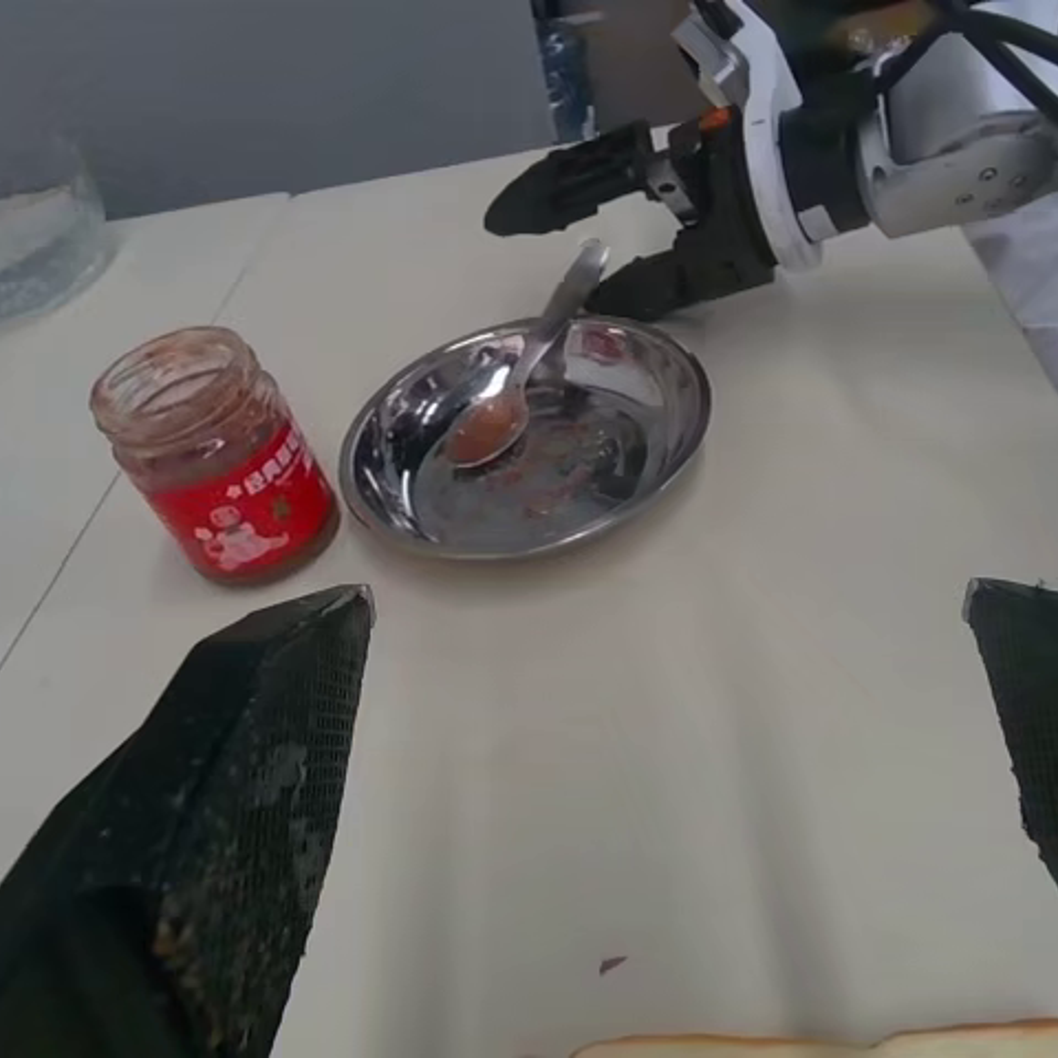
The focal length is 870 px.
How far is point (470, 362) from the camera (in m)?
0.353
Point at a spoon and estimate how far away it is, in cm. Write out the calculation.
Pixel: (490, 428)
Edges: (461, 466), (605, 266)
Apparent span = sqrt((605 - 461)^2 + (466 - 266)^2) = 246 px
True span: about 10.3 cm
Depth = focal length * true span / apparent span = 870 * 10.3 / 246 = 36.4 cm
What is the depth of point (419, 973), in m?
0.211
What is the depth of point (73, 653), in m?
0.308
